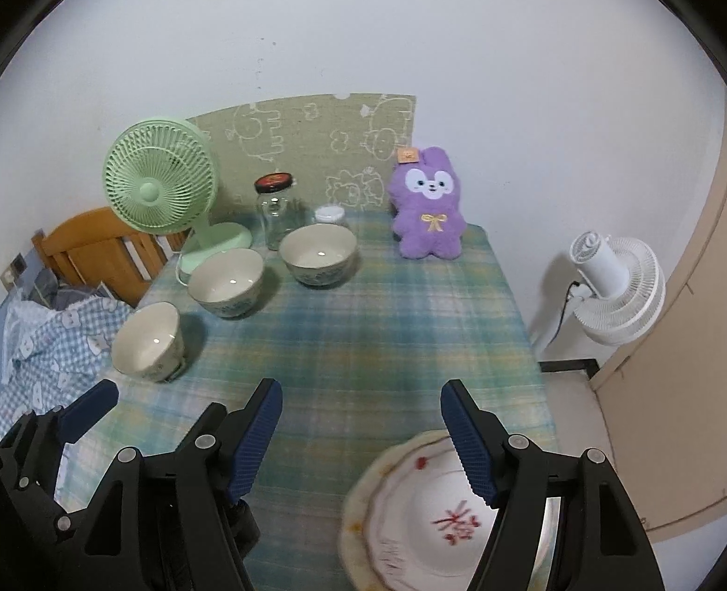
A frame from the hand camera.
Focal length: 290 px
depth difference (the spot at x=241, y=242 farther than the spot at x=306, y=402): 0.227 m
larger camera distance the spot at x=158, y=345 or the spot at x=403, y=88: the spot at x=403, y=88
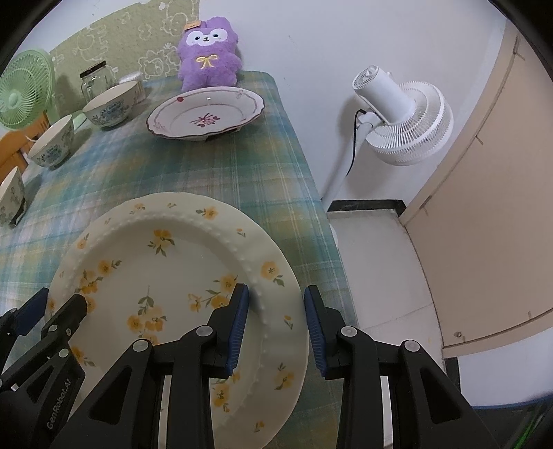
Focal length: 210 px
depth difference (the spot at x=248, y=73 farther than the spot at x=184, y=130): 0.164 m
larger camera distance the spot at x=440, y=279 or the spot at x=276, y=380: the spot at x=440, y=279
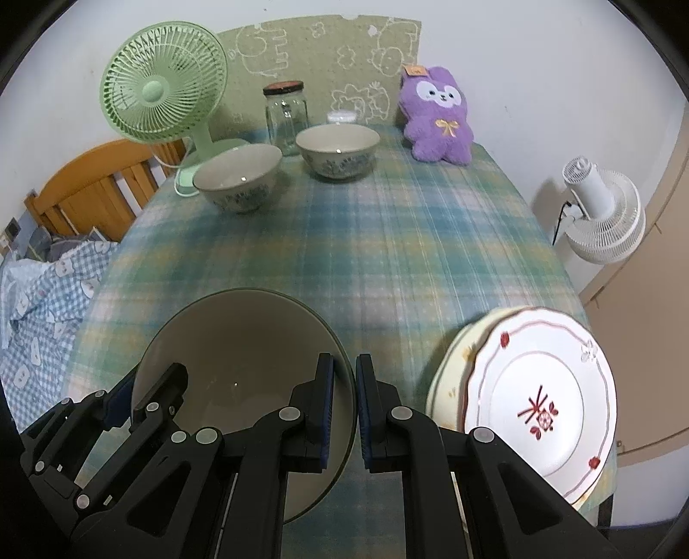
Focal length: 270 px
depth difference (the spot at x=437, y=162 farther than the spot at x=192, y=230): 0.091 m
larger camera distance the spot at x=477, y=151 or the spot at x=442, y=393: the spot at x=477, y=151
